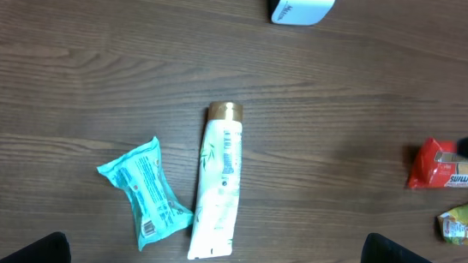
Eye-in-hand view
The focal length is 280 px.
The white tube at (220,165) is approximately 5.4 cm in width.
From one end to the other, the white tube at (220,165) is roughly 21.0 cm.
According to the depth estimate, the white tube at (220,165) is 36.5 cm from the camera.
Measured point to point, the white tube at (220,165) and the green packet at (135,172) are 11.0 cm apart.
